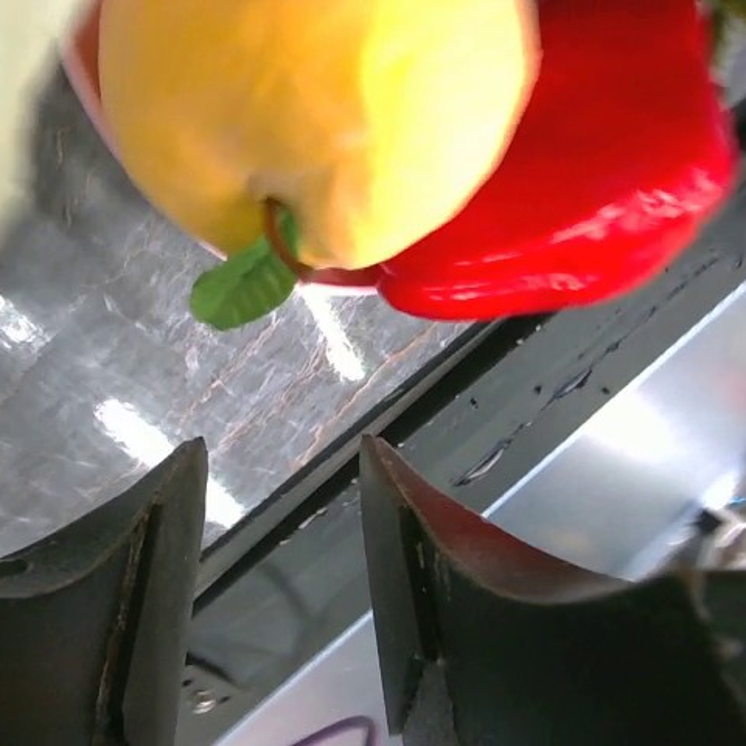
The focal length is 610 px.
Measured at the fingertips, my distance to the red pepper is 10 centimetres.
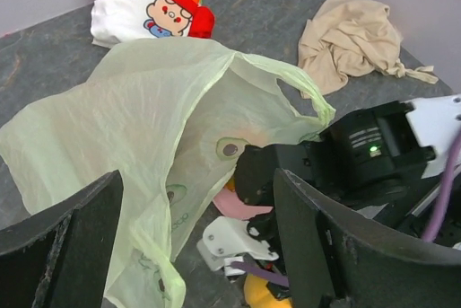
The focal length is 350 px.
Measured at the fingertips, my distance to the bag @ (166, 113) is 26 centimetres.
